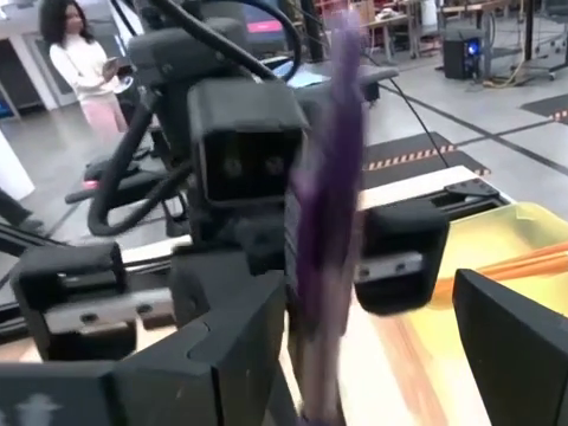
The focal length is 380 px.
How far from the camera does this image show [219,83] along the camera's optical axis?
0.17 metres

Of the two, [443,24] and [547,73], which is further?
[443,24]

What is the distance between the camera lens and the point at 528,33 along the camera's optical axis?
12.522 ft

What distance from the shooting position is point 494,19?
4136 millimetres

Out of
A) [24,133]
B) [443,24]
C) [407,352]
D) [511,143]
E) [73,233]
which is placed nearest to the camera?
[407,352]

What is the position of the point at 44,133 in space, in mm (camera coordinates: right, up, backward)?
(-3393, 1140, -5856)

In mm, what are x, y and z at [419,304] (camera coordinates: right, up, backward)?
(74, -50, -202)

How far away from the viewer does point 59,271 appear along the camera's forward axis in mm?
155

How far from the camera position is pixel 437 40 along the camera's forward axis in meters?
5.08

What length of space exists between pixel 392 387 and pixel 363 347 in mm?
54

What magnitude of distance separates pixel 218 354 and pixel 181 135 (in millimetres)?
176

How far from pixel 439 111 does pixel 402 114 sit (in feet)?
1.20

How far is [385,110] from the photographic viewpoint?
4.10 m

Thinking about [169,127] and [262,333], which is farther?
[169,127]

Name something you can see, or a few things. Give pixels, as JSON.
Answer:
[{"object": "person", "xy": [78, 59]}]

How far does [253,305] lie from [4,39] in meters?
6.52

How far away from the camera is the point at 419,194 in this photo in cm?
59.0

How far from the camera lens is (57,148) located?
519.2 cm
